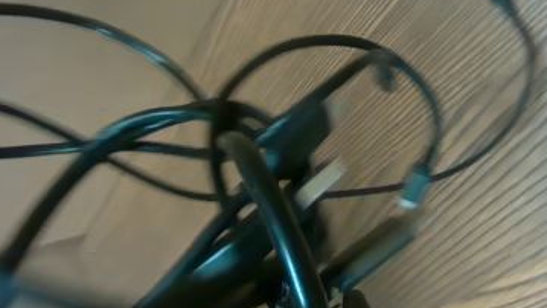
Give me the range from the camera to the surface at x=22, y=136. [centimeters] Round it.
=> Estimated at 61 centimeters.
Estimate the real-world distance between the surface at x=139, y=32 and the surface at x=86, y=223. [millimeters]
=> Looks like 515 millimeters.
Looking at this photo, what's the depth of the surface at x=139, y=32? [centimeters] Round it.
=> The depth is 54 centimeters.
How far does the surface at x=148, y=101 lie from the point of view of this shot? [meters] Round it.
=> Approximately 0.66 meters.
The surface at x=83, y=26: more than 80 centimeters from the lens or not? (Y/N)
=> N
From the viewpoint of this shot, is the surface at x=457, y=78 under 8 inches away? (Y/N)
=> N
